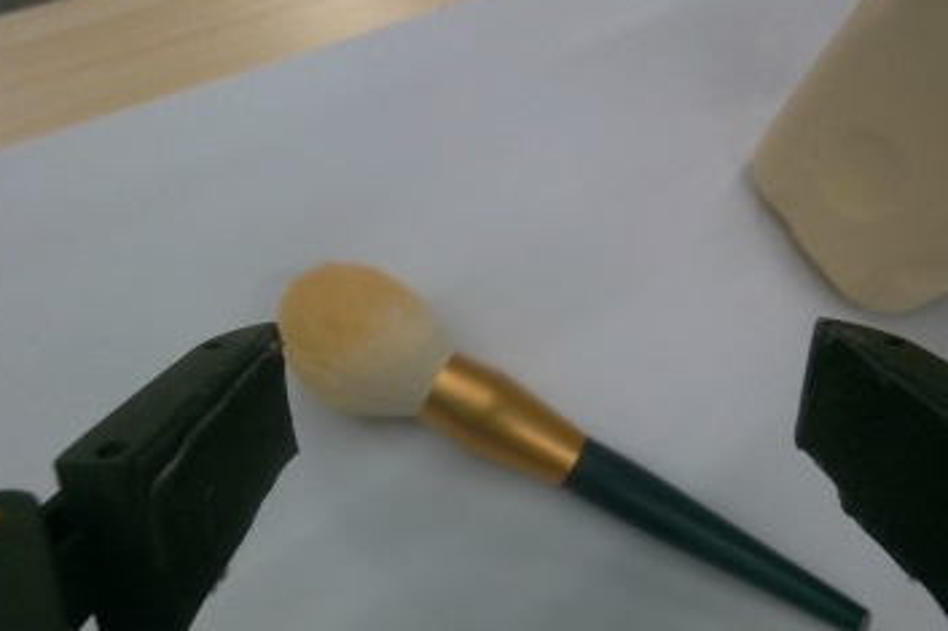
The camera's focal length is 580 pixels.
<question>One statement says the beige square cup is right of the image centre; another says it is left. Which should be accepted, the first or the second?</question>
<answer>the first</answer>
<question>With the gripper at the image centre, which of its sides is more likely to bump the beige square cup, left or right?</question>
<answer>right</answer>
